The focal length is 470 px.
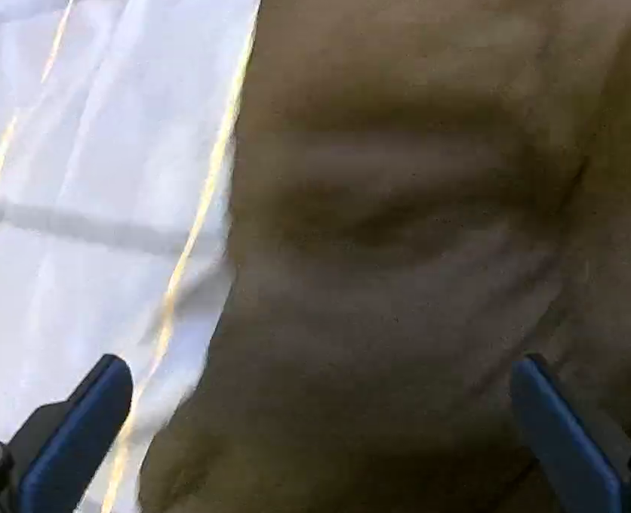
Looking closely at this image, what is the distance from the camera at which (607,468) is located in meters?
0.07

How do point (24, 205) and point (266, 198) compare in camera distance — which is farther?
point (24, 205)

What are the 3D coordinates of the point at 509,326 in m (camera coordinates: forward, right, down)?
(0.152, 0.068, 0.025)

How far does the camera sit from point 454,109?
0.541 feet

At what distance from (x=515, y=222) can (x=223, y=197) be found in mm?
132

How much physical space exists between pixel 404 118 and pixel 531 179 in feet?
0.18

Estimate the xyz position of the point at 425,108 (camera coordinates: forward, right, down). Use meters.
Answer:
(0.167, 0.042, -0.056)

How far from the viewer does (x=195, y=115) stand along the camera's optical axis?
0.23 metres

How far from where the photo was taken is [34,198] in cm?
24.1

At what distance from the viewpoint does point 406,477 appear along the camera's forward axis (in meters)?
0.15

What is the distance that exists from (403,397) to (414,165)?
0.08 metres

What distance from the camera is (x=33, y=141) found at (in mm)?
249

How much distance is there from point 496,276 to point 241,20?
191mm

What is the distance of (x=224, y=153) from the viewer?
22.1 centimetres

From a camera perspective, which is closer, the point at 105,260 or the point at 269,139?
the point at 269,139

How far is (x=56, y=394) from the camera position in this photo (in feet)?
0.71

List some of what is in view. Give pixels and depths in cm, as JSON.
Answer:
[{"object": "pale blue checked bedsheet", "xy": [78, 108], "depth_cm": 24.5}, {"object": "big brown puffer jacket", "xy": [508, 214], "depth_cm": 16.1}]
